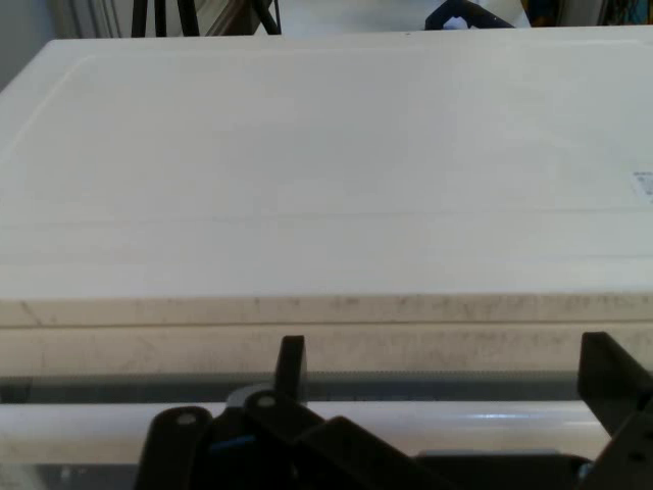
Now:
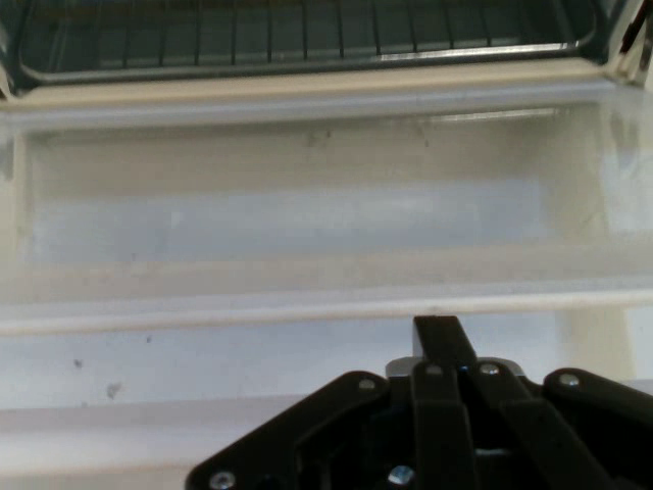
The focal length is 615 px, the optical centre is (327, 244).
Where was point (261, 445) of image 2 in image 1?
on the gripper
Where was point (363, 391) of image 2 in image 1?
on the gripper
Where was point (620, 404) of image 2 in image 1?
on the gripper
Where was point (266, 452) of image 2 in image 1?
on the gripper
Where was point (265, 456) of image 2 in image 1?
on the gripper
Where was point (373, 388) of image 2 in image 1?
on the gripper
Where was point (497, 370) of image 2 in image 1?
on the gripper
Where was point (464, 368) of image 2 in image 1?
on the gripper
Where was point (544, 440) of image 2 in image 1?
on the gripper
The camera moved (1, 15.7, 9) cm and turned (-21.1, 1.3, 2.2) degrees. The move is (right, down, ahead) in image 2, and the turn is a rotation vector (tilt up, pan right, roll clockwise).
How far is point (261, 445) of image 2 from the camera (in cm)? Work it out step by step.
Match in image 1: it moves with the camera, so can't triangulate
Estimated depth ≈ 11.2 cm
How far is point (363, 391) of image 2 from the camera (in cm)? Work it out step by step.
Match in image 1: it moves with the camera, so can't triangulate
Estimated depth ≈ 13.0 cm
